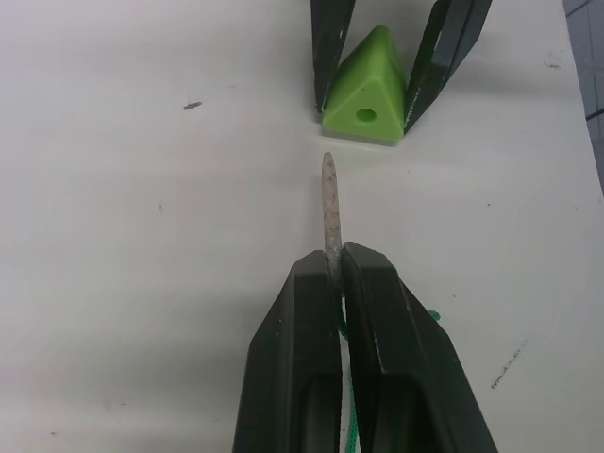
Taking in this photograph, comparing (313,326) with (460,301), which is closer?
(313,326)

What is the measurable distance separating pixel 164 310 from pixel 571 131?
173mm

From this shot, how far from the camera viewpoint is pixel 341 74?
0.140m

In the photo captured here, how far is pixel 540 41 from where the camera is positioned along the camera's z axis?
16.5cm

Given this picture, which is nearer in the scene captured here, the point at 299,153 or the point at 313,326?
the point at 313,326

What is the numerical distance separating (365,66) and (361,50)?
12mm

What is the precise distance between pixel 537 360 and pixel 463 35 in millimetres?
112

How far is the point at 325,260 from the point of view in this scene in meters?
0.085

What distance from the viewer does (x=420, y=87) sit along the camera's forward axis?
13.4cm

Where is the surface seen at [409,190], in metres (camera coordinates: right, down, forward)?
(0.041, -0.014, 0.144)

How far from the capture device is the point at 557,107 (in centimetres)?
15.5

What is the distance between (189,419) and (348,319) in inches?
2.76

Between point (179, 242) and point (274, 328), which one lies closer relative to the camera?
point (274, 328)

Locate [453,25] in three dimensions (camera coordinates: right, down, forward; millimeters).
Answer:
(50, -67, 123)

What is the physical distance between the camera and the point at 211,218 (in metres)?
0.138

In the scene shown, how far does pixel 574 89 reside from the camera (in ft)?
0.517

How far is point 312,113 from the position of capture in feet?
0.505

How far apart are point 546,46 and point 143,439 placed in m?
0.221

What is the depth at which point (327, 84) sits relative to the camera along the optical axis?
136 mm

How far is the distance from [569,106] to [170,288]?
0.176 m

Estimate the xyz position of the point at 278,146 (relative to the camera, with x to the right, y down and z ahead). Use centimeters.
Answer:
(-0.9, -3.1, 14.9)
